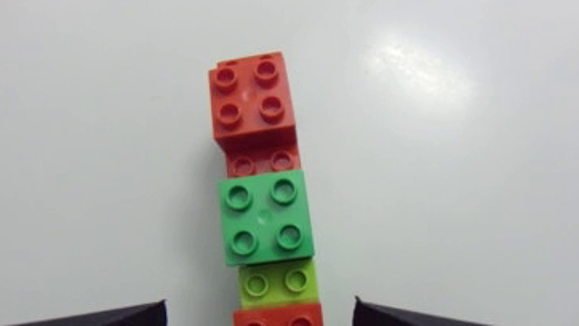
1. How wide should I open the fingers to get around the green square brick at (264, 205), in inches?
It measures about 1.2 in.
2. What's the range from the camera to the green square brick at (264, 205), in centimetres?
Its depth is about 12.7 cm.
